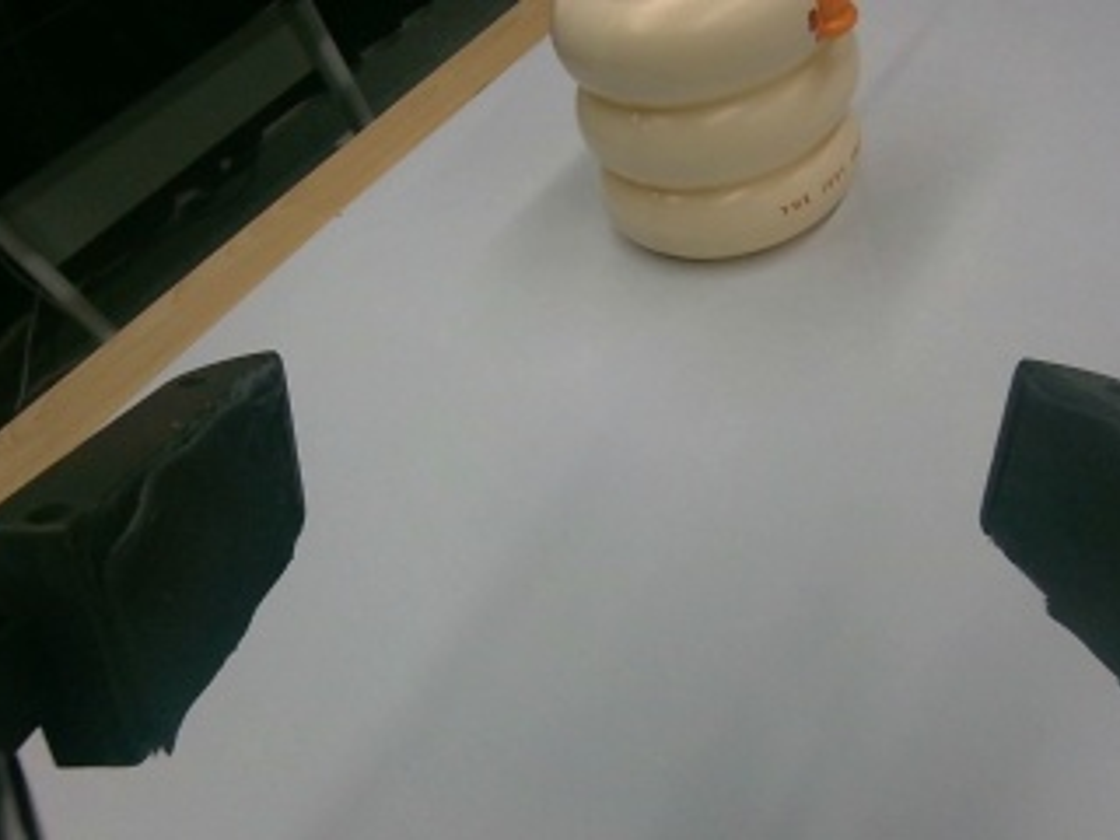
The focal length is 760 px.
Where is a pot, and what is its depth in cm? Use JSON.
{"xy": [712, 131], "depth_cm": 24.7}
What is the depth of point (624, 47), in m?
0.236
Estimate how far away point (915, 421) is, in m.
0.228
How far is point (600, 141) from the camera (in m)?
0.271
